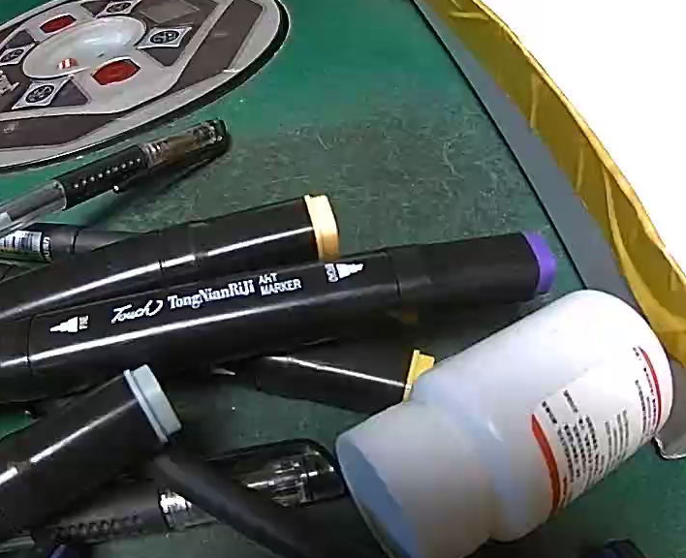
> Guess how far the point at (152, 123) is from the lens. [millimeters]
About 206 mm.
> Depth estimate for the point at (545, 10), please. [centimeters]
About 26.3 cm.
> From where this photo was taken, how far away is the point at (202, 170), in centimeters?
About 18.7 cm.
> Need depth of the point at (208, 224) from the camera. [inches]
About 4.9 in.
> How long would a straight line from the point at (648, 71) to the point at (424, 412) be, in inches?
About 8.6 in.
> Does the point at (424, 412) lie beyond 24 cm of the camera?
No.
